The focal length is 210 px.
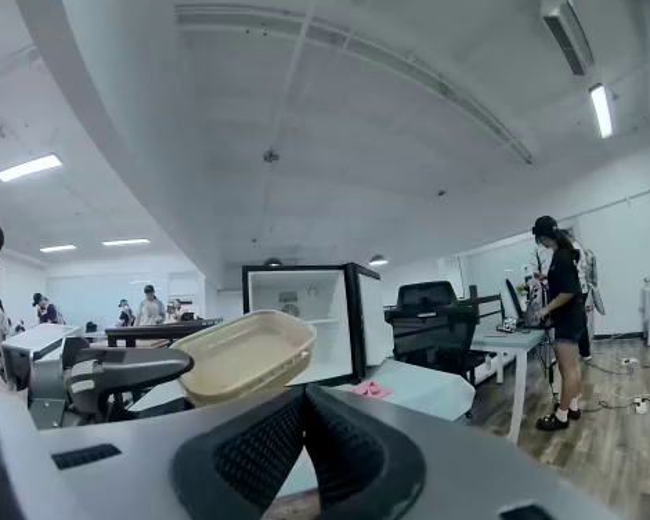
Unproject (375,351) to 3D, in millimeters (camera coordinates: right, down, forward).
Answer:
(202, 355, 762)

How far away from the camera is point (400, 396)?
562 millimetres

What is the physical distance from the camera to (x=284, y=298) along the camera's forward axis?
2.998 feet

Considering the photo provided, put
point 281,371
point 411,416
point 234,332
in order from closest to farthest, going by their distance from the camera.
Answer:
point 411,416, point 281,371, point 234,332

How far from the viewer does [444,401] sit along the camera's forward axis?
584 millimetres

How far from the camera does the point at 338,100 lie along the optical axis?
2.378m

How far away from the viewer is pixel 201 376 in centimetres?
15.0

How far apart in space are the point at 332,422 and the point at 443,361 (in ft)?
4.240

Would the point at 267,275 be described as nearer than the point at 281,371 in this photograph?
No

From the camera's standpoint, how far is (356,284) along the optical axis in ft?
2.613

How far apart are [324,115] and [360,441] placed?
3212 millimetres

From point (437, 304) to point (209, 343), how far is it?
3.625ft

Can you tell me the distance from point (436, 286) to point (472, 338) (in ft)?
1.154

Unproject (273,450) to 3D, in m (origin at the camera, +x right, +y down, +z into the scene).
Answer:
(-0.021, 0.080, 0.066)

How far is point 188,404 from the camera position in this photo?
0.503 ft

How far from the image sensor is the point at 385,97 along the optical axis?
2.355 meters

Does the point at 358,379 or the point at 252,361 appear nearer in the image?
the point at 252,361

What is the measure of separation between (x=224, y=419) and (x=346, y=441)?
0.160ft

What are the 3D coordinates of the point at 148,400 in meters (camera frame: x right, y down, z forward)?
(-0.635, 0.493, 0.503)

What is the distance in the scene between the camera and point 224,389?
138 millimetres

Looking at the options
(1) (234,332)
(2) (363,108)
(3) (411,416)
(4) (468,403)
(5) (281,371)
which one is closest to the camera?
(3) (411,416)

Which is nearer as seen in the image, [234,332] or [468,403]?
[234,332]

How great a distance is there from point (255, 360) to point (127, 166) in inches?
79.26
